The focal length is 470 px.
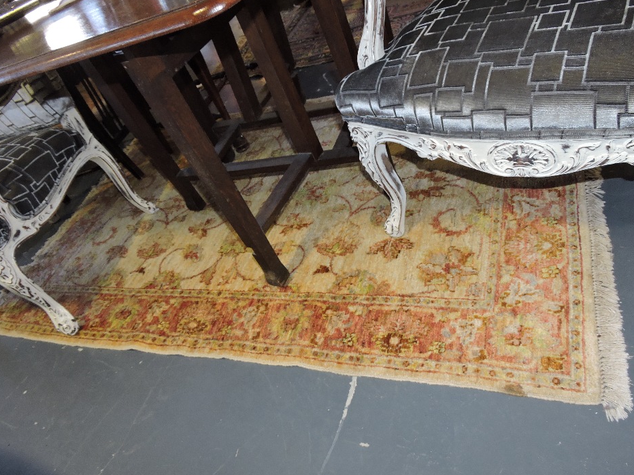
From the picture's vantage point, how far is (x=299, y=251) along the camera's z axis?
1.55m

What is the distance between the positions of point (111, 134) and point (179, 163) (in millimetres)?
544

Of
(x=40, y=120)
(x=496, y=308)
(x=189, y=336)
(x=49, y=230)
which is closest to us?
(x=496, y=308)

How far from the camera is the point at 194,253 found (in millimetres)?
1707

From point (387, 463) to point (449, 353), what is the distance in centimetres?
29

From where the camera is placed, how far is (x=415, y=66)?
997mm

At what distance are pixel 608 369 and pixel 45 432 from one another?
1.49 meters

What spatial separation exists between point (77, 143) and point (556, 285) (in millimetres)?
1605

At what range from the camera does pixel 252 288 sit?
149 centimetres

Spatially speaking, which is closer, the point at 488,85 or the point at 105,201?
the point at 488,85

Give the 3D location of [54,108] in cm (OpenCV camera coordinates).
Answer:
(-94, -46, 166)

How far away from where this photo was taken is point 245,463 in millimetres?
1111

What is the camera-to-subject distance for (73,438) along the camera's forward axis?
130 centimetres

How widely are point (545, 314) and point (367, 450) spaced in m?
0.53

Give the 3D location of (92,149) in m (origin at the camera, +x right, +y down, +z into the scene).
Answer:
(-0.83, -0.33, 1.72)

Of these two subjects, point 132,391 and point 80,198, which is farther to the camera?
point 80,198

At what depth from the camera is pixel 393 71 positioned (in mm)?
1029

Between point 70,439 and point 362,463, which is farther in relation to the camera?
point 70,439

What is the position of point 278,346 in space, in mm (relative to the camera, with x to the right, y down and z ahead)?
(-108, 306, 1298)

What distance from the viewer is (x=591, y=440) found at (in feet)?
3.06

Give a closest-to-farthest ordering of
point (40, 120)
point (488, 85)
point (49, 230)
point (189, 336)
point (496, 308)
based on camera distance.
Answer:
point (488, 85) → point (496, 308) → point (189, 336) → point (40, 120) → point (49, 230)

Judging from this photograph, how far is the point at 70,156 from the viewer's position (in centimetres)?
161

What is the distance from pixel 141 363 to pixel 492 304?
1.04m
